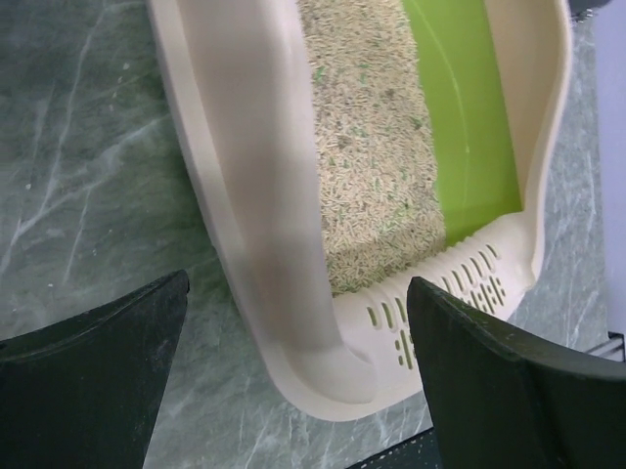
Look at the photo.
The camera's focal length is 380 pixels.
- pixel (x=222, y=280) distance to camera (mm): 276
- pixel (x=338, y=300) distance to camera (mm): 236
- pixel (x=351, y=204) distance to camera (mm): 325
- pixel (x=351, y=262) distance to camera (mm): 331
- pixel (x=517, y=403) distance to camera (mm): 69
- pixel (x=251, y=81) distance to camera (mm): 156
